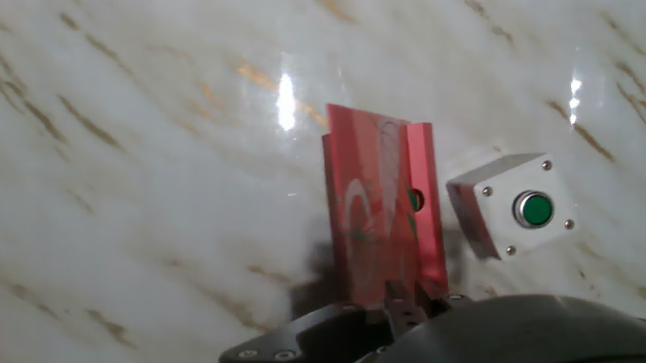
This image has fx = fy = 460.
- 3D dist point <559, 63> to point <352, 106>: 20.5 cm.
- point <438, 32>–point <359, 159> distance: 22.6 cm.
- point <458, 208> z-depth: 44.0 cm.
- point <359, 159> vs point <93, 152> nearer camera: Point <359, 159>.
- point <438, 32> depth (from camera): 44.0 cm.
- point <469, 119> distance from lens: 44.5 cm.
- point <352, 106> camera distance: 43.8 cm.
- measured depth of point <559, 63>: 44.7 cm.
